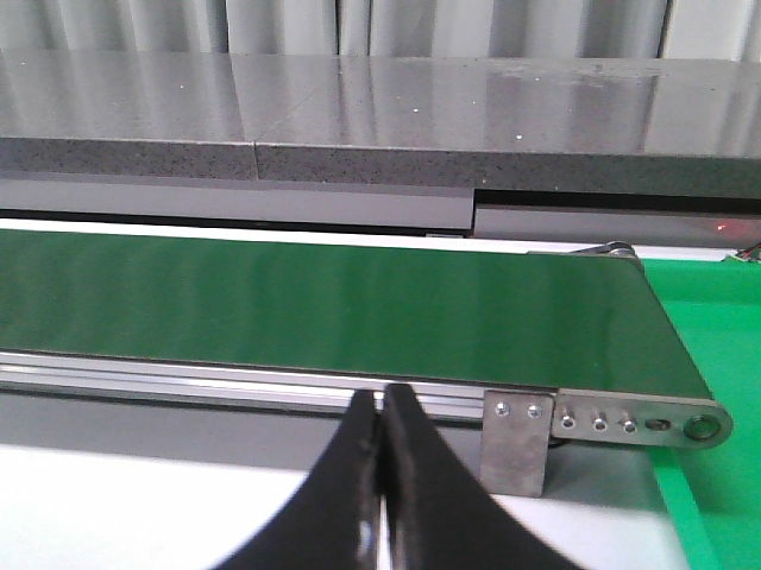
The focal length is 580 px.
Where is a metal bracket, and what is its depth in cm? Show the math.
Pixel: (516, 416)
Edge pixels: (481, 441), (547, 445)
Apparent size = sqrt((547 - 481)**2 + (445 - 441)**2) = 66 px
True size ~ 3.3 cm
Distance from the camera = focal length * true size / apparent size = 580 * 3.3 / 66 = 29.0 cm
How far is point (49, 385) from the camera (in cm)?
33.1
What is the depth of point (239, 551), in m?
0.07
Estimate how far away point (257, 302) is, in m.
0.37
